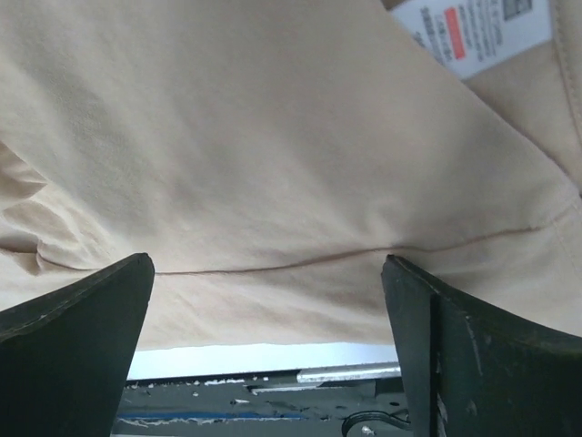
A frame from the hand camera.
3D dist the spot at pixel (x=512, y=206) to the white label at (x=476, y=27) (millimeters) = 56
far object the spot at pixel (x=238, y=51) vs the spot at pixel (x=58, y=113) = spot at pixel (x=58, y=113)
larger camera distance the spot at pixel (x=512, y=206) or the white label at (x=476, y=27) = spot at pixel (x=512, y=206)
the spot at pixel (x=316, y=373)/the spot at pixel (x=564, y=310) farther from lens = spot at pixel (x=316, y=373)
distance from camera to the spot at pixel (x=435, y=219) (millimeters) = 131
measured distance the spot at pixel (x=435, y=219) to the spot at pixel (x=11, y=387) (millimeters) = 121
camera range to the spot at pixel (x=11, y=387) (millimeters) = 71
